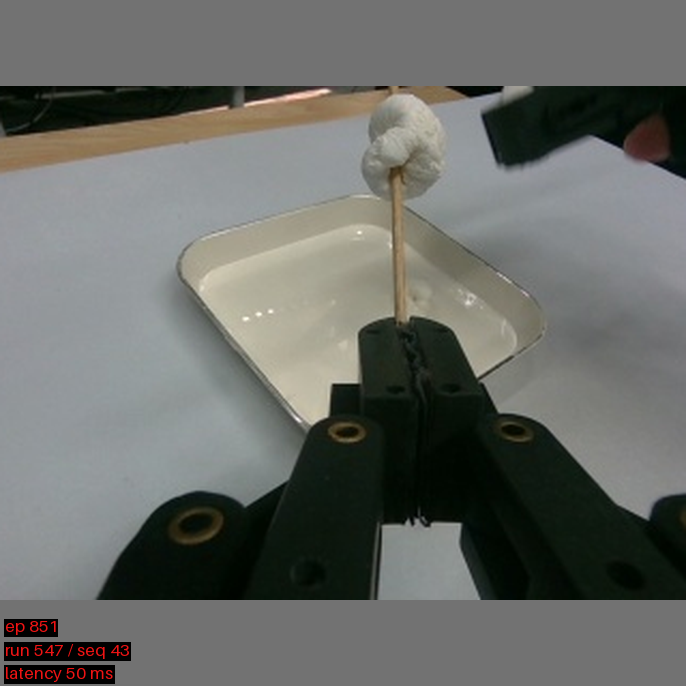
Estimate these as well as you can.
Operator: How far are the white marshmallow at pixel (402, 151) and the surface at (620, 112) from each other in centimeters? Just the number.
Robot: 7.8
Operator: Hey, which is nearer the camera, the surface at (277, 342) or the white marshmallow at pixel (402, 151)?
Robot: white marshmallow at pixel (402, 151)
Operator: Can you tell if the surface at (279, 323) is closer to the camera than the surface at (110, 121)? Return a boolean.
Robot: True
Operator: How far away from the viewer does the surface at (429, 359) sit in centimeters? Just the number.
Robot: 8.5
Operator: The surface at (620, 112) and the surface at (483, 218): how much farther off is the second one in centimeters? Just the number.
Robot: 18.0
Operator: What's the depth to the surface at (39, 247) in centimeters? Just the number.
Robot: 25.6
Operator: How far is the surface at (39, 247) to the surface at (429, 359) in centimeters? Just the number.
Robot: 25.5
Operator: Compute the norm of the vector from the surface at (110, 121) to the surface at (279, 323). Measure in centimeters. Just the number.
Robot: 181.5
